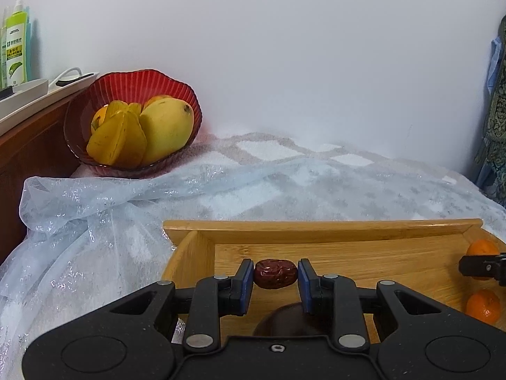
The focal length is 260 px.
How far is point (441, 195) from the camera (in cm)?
39.0
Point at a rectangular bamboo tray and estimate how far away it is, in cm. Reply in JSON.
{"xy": [313, 227], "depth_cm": 22.9}
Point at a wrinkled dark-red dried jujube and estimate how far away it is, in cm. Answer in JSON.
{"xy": [275, 274], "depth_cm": 14.3}
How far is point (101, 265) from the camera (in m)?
0.183
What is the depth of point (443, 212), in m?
0.340
